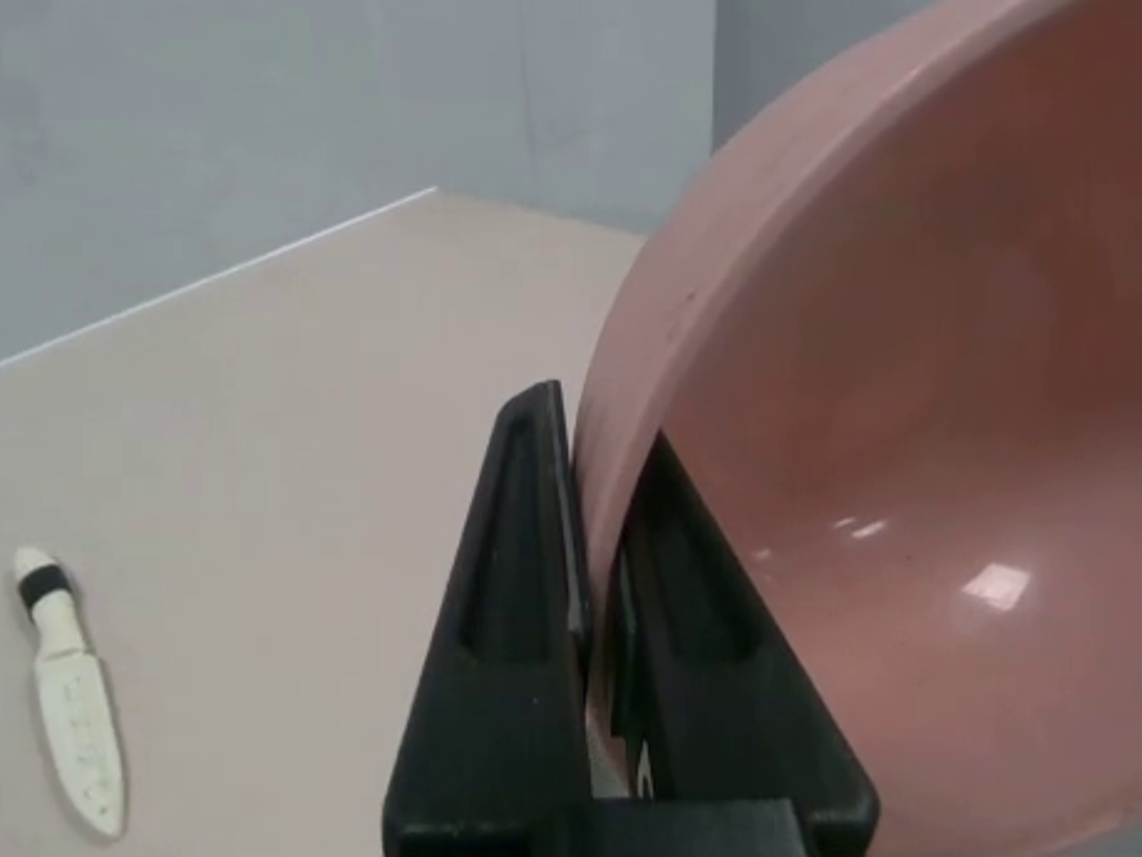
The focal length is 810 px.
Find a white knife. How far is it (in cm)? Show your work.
Location: (68, 674)
Endpoints: (37, 700), (105, 684)
Size in pixels = √((105 - 37)² + (700 - 684)²) = 70 px
True size ≈ 3.0 cm
Depth = focal length × true size / size in pixels = 810 × 3.0 / 70 = 34.7 cm
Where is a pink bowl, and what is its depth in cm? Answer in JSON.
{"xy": [957, 336], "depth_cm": 14.8}
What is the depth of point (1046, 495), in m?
0.156
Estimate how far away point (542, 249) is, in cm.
77.8
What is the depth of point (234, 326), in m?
0.697
